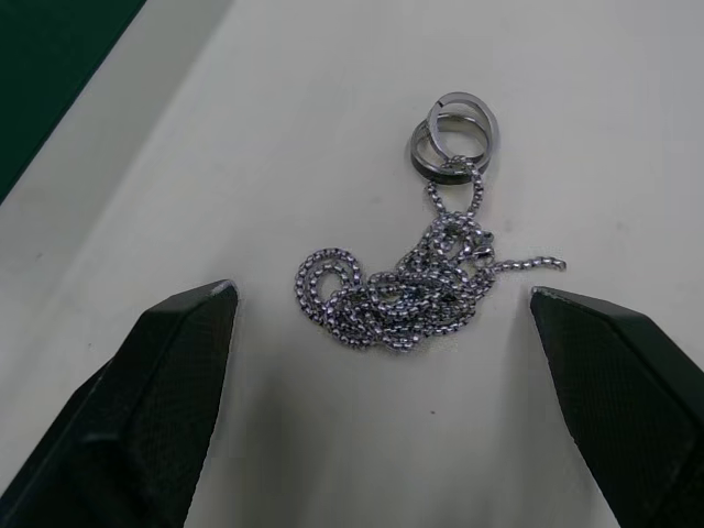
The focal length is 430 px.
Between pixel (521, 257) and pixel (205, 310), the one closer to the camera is pixel (205, 310).
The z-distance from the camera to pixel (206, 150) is 0.12m.
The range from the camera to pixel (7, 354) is 0.10m.
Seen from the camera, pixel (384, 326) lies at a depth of 0.10m.
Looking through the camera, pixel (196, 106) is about 0.12m away.
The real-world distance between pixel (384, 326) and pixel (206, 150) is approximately 0.07m.
